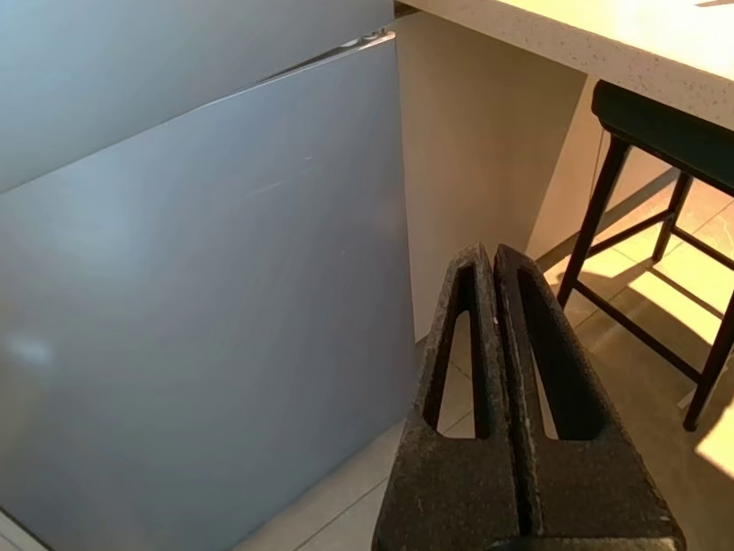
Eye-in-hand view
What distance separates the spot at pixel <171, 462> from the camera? Roughly 85.2 cm.
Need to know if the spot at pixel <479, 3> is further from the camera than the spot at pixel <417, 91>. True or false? False.
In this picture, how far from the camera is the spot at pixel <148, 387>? Roughly 75.9 cm.
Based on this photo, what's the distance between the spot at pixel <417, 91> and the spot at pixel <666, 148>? Roughly 41.2 cm.
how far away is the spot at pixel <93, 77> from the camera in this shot Roughly 55.0 cm.
